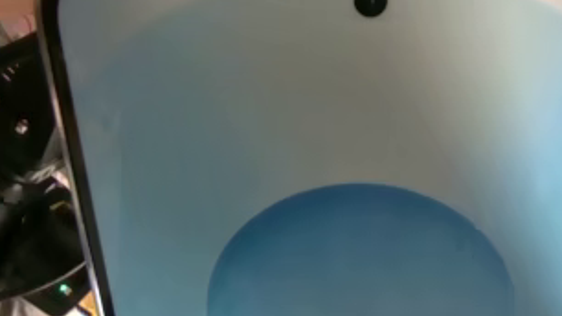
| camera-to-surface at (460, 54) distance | 0.066 meters |
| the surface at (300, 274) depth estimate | 0.078 meters |
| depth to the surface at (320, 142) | 0.071 meters |
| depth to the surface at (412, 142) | 0.070 meters |
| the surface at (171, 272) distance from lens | 0.080 meters |
